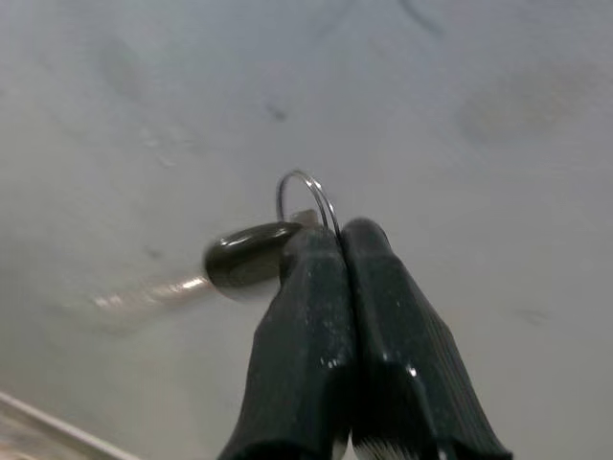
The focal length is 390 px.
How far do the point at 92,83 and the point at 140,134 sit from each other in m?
0.077

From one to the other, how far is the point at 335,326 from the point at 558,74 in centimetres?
26.4

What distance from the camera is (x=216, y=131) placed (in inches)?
14.56

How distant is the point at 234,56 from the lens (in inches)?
13.01

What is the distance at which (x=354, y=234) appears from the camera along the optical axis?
88mm

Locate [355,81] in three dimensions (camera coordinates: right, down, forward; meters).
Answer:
(0.039, -0.108, 0.295)

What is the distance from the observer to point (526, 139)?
0.868ft

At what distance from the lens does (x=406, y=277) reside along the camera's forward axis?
0.230 feet

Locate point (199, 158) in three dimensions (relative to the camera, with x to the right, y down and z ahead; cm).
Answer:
(-10.7, -6.5, 39.3)

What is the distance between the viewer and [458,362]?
61mm

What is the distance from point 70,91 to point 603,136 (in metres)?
0.509

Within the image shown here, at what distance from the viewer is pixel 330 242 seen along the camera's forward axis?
85mm

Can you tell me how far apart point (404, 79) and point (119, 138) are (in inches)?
12.67

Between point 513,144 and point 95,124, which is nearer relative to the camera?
point 513,144

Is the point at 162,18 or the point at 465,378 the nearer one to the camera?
the point at 465,378

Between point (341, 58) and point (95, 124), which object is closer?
point (341, 58)

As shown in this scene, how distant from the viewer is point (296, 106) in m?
0.323
